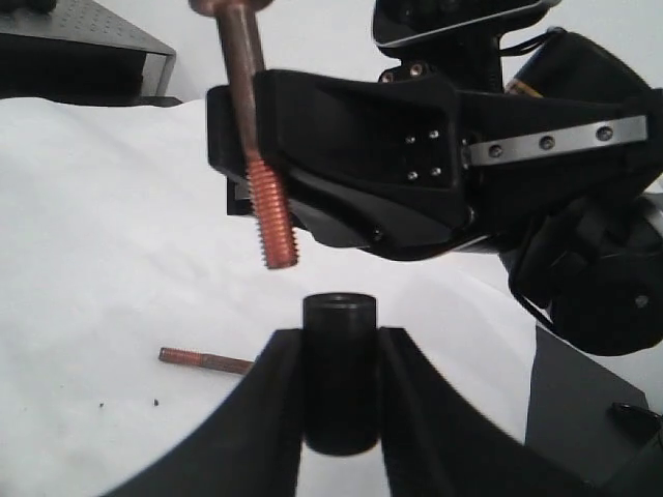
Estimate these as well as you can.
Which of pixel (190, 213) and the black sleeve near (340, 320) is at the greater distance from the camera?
Pixel (190, 213), I'd say.
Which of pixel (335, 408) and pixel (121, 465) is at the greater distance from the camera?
Pixel (121, 465), I'd say.
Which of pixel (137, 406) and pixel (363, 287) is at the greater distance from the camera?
Pixel (363, 287), I'd say.
